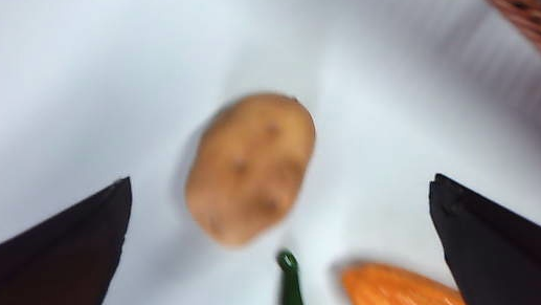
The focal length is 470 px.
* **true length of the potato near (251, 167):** 90 millimeters
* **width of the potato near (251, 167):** 64 millimeters
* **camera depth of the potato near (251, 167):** 259 millimeters
